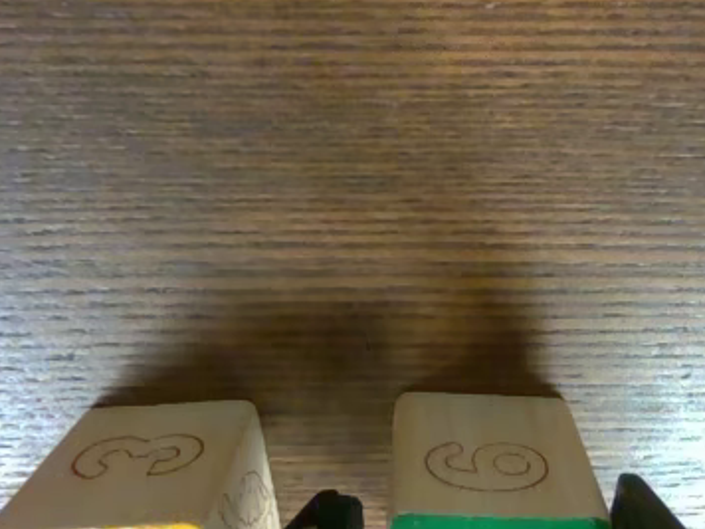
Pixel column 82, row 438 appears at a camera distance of 10.8 centimeters.
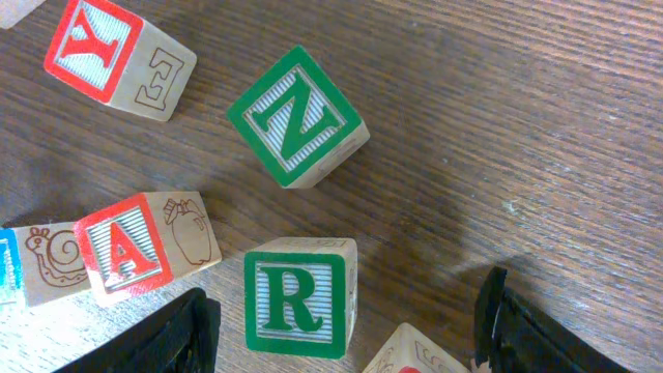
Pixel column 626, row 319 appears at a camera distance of 10.7 centimeters.
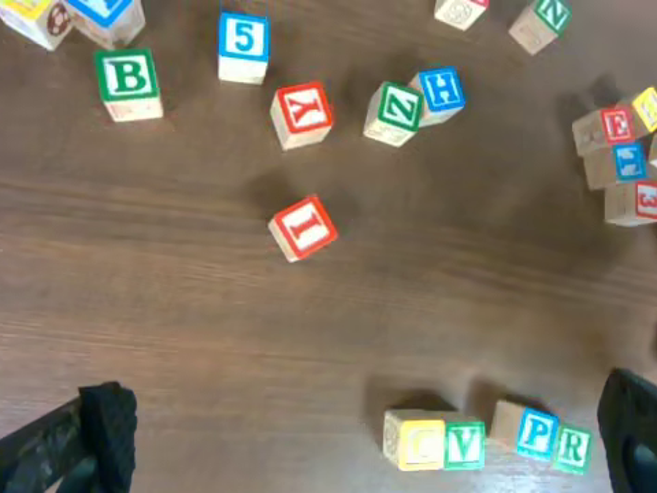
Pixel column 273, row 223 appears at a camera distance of 28.2 centimeters.
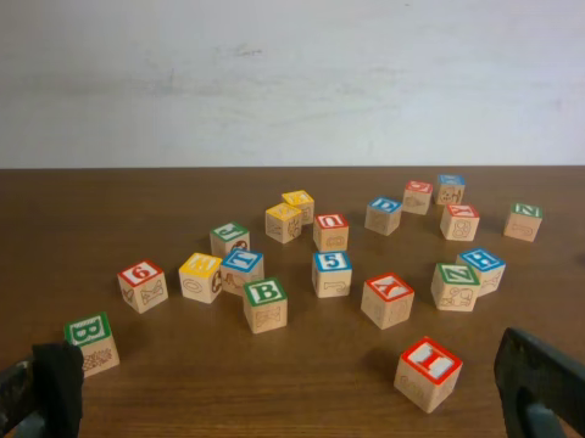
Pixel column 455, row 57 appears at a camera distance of 55.2 centimeters.
